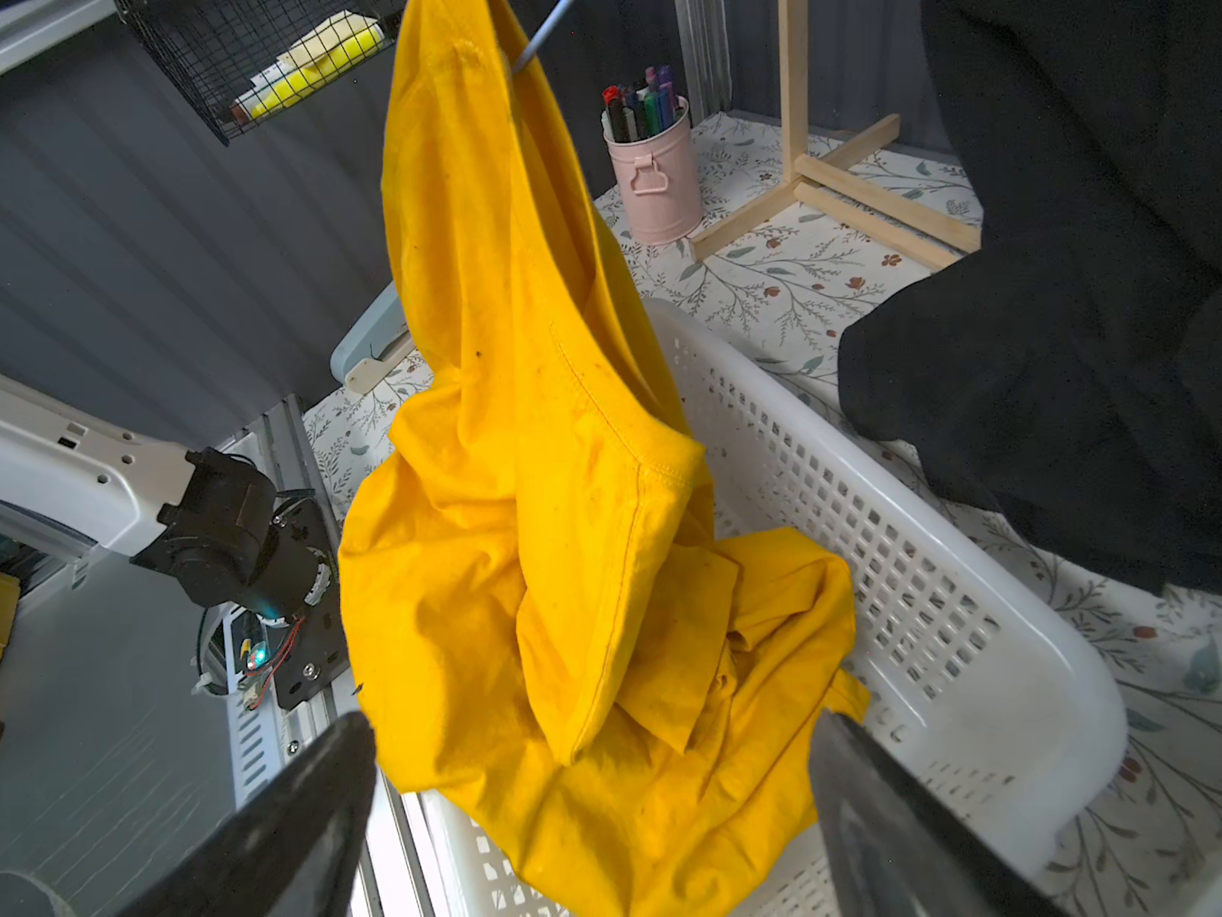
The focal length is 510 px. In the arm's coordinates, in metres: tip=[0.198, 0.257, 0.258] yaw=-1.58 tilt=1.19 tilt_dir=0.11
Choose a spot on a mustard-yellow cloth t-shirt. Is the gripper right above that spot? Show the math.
Mustard-yellow cloth t-shirt: pixel (598, 663)
Going straight down, the gripper lands at: (722, 851)
Error right in the picture ~ -0.026 m
Error up in the picture ~ 0.046 m
Picture right, in the arm's axes = (cos(yaw), sin(yaw)) = (cos(-1.58), sin(-1.58)) = (-0.009, -1.000)
Picture up, in the arm's axes = (-sin(yaw), cos(yaw)) = (1.000, -0.009)
Move = error right * picture right + error up * picture up = -0.026 * (-0.009, -1.000) + 0.046 * (1.000, -0.009) = (0.046, 0.026) m
Goal = tip + move = (0.198, 0.257) + (0.046, 0.026) = (0.244, 0.283) m
Length of the move = sqrt(0.046**2 + 0.026**2) = 0.053 m
Lined up (within 0.02 m)? 0.053 >= 0.02, so no
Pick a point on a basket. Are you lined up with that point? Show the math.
Basket: pixel (995, 704)
Going straight down, the gripper lands at: (722, 851)
Error right in the picture ~ 0.129 m
Error up in the picture ~ 0.045 m
Picture right, in the arm's axes = (cos(yaw), sin(yaw)) = (cos(-1.58), sin(-1.58)) = (-0.009, -1.000)
Picture up, in the arm's axes = (-sin(yaw), cos(yaw)) = (1.000, -0.009)
Move = error right * picture right + error up * picture up = 0.129 * (-0.009, -1.000) + 0.045 * (1.000, -0.009) = (0.044, -0.129) m
Goal = tip + move = (0.198, 0.257) + (0.044, -0.129) = (0.242, 0.128) m
Length of the move = sqrt(0.044**2 + (-0.129)**2) = 0.136 m
Lined up (within 0.02 m)? 0.136 >= 0.02, so no
